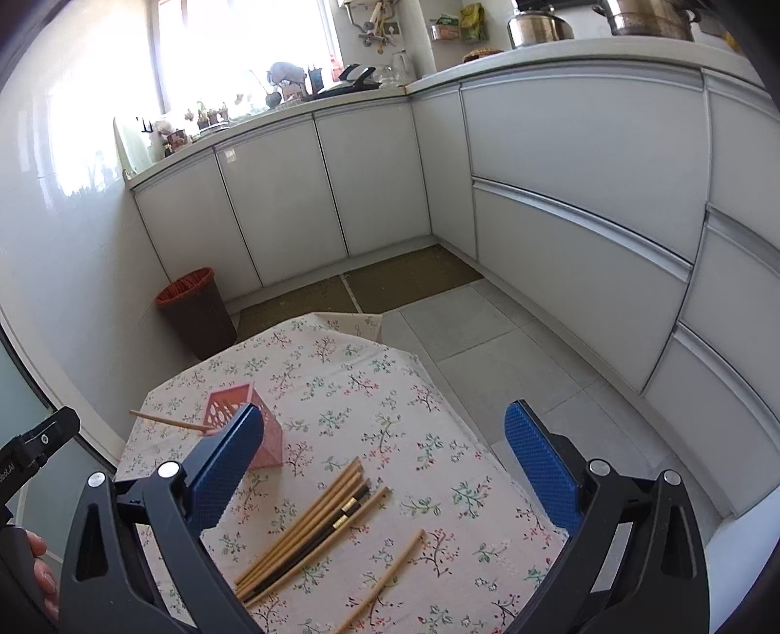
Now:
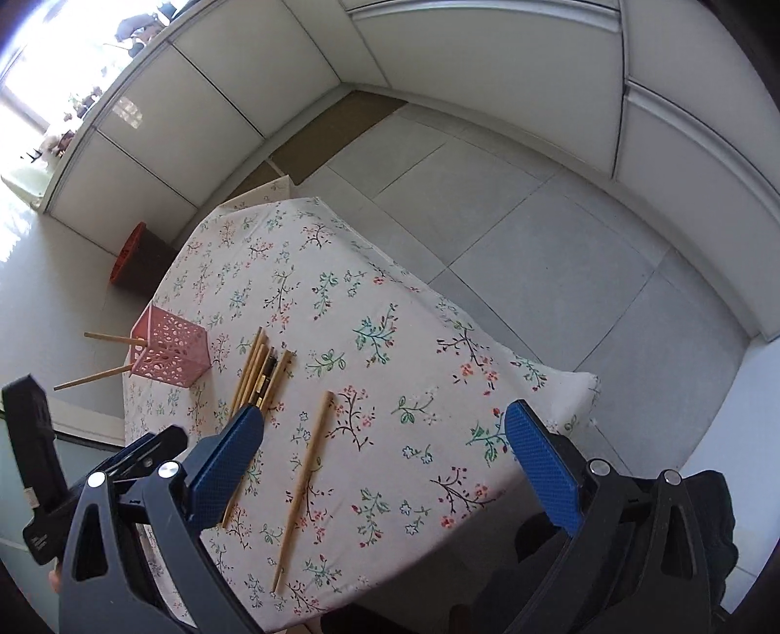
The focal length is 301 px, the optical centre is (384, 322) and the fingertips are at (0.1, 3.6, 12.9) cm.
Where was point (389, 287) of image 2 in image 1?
[485, 463]
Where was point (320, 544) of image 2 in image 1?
out of view
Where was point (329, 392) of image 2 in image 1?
[422, 530]
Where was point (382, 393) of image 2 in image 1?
[468, 539]
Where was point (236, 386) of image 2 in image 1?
[316, 497]
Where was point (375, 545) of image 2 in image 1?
out of view
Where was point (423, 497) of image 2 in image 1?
[483, 614]
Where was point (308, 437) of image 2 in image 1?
[390, 560]
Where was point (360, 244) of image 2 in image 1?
[454, 416]
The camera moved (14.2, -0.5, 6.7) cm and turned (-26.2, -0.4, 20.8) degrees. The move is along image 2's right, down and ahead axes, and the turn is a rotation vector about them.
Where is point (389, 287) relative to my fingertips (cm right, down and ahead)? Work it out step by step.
In image 1: (485, 463)
Lens distortion: too large to triangulate
Depth by eye ≈ 27.6 cm
Right of the camera = (x - centre x) × depth / focal length = (389 - 384) × 27.6 / 301 = 0.5 cm
Down from the camera = (y - centre y) × depth / focal length = (287 - 322) × 27.6 / 301 = -3.2 cm
Offset = (right, down, depth) - fingertips = (0.5, -3.2, 27.6) - (0.1, 3.6, 12.9) = (0.4, -6.8, 14.7) cm
Between the fingers? no
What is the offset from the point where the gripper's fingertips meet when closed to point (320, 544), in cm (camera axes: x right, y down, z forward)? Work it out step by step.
In image 1: out of view, so can't triangulate
Depth by eye ≈ 21.1 cm
Right of the camera ≈ -5.8 cm
Down from the camera ≈ 20.0 cm
Offset = (right, down, depth) - fingertips = (-5.8, 20.0, 21.1) - (0.1, 3.6, 12.9) = (-5.9, 16.4, 8.2) cm
Between the fingers? no
